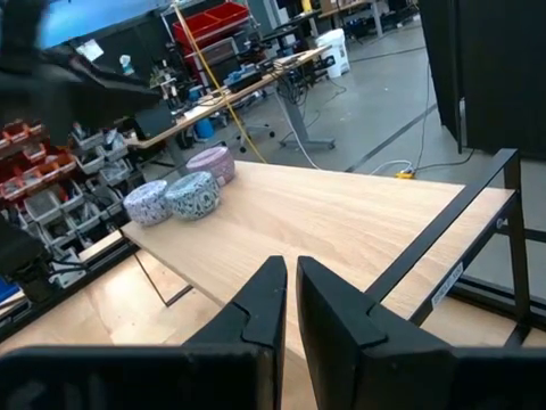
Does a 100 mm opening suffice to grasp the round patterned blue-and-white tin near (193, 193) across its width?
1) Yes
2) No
1
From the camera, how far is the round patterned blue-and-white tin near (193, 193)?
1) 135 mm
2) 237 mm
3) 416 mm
3
